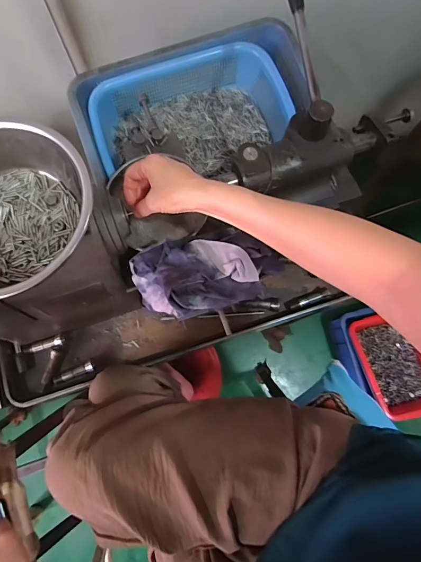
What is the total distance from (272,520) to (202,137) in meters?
0.610

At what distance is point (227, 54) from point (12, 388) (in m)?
0.711

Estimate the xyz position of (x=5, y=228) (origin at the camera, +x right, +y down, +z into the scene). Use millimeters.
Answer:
(-224, -57, 359)

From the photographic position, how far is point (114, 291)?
1.686 ft

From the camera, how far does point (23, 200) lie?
1.201 ft

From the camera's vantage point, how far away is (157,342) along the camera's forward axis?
625 mm

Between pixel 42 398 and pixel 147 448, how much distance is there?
30.1cm

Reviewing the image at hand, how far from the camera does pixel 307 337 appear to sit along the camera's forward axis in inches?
51.18

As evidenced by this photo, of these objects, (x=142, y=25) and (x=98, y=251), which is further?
(x=142, y=25)

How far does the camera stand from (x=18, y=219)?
36.2cm

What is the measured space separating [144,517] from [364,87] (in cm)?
121.6

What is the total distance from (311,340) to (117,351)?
0.871 meters

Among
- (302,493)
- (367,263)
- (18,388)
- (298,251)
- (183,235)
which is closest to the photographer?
(367,263)

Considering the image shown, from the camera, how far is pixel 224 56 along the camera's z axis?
0.625 m

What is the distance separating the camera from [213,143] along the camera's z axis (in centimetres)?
65.2

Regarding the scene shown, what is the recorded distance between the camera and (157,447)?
381 millimetres

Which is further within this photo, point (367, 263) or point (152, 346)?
point (152, 346)

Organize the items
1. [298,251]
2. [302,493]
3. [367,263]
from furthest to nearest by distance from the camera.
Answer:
[302,493] > [298,251] > [367,263]

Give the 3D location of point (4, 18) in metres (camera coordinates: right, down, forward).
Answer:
(-0.361, -0.460, 0.569)

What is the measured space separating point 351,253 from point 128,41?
0.653 m

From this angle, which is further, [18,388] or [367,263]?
[18,388]

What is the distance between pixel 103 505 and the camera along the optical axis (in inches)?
13.83

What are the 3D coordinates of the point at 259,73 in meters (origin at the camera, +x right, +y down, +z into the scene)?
(0.090, -0.388, 0.636)
